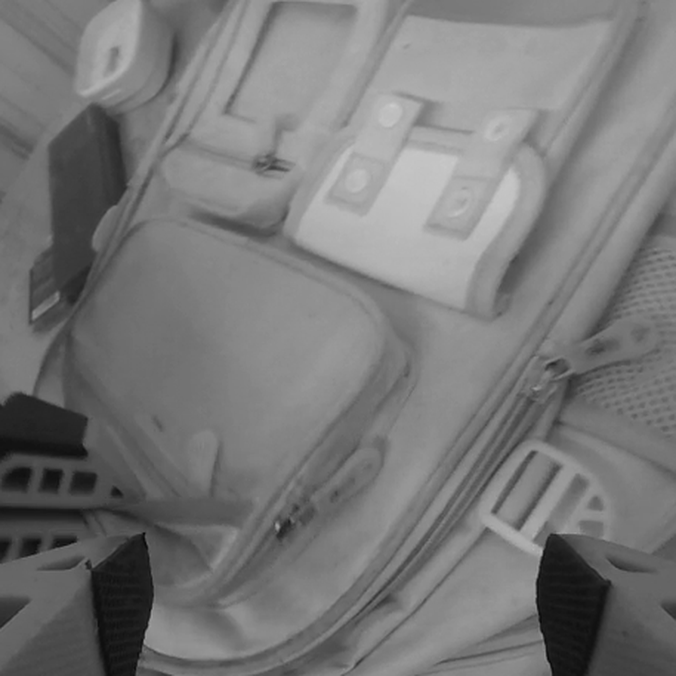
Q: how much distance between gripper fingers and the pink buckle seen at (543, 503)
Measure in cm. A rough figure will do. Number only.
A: 12
